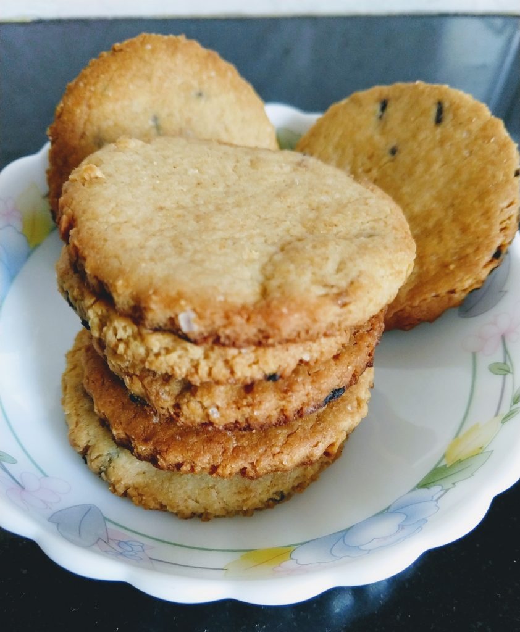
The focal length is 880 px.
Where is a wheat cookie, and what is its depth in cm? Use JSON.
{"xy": [233, 240], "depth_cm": 14.8}
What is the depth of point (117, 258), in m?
0.143
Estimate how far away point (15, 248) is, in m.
0.196
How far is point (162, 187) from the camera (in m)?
0.160
